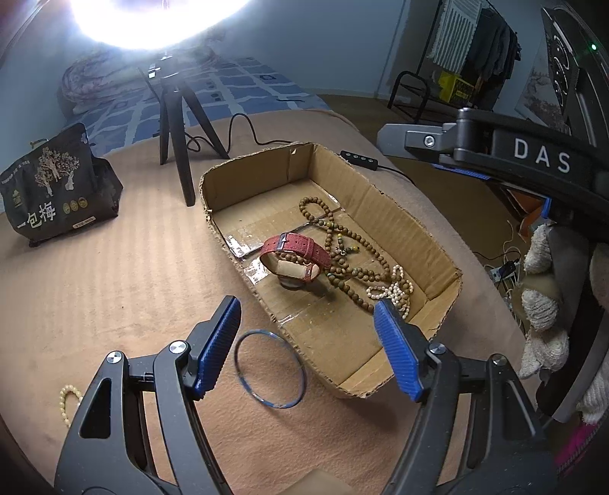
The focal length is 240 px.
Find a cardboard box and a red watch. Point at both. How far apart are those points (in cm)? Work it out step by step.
Cardboard box: at (252, 195), depth ≈ 29.9 cm
Red watch: at (303, 251), depth ≈ 19.3 cm
Difference in the image plane ≈ 9.7 cm
Depth difference = 29.9 - 19.3 = 10.6 cm
Distance = √(difference in the image plane² + depth difference²) = √(9.7² + 10.6²) = 14.4 cm
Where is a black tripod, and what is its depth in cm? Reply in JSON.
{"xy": [176, 88], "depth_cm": 21.4}
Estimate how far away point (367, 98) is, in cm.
170.4
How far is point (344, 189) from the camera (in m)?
0.29
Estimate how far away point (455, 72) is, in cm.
127.6
